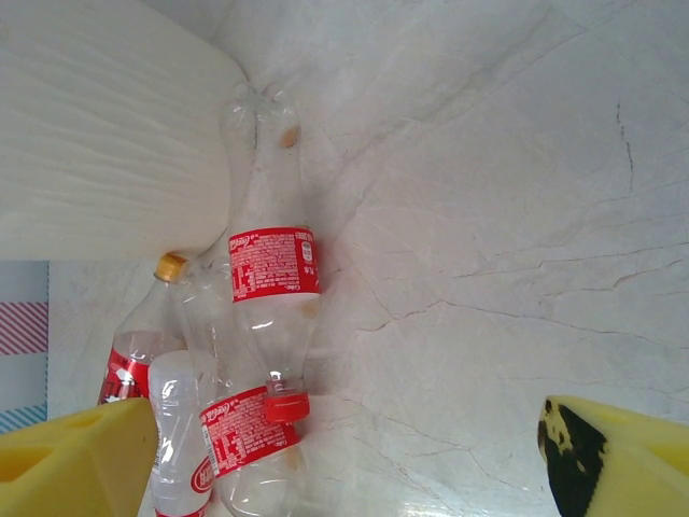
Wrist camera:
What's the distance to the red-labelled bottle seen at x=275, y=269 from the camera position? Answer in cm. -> 27.8
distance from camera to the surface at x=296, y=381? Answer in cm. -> 28.9
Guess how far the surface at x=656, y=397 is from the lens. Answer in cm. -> 18.8
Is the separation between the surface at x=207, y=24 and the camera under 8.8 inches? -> No
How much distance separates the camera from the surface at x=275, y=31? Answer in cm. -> 37.6
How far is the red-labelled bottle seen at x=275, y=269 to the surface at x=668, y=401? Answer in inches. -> 8.5
